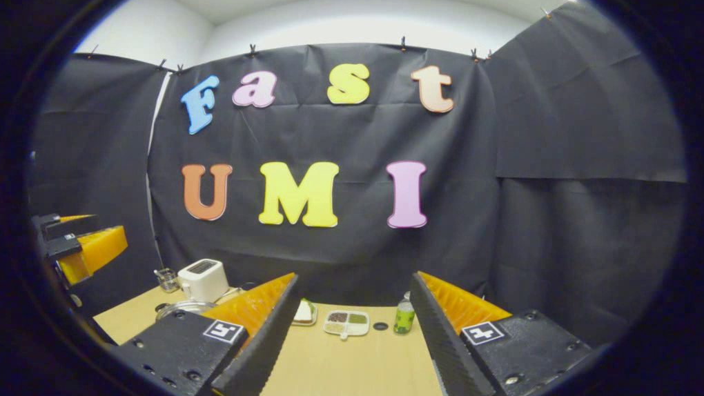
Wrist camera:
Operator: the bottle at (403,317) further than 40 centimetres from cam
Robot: yes
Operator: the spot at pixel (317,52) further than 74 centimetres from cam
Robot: yes
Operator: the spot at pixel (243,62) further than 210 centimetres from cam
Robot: no
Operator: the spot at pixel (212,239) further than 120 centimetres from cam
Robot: no
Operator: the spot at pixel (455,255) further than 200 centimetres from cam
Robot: no
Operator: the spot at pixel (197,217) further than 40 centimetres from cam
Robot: yes
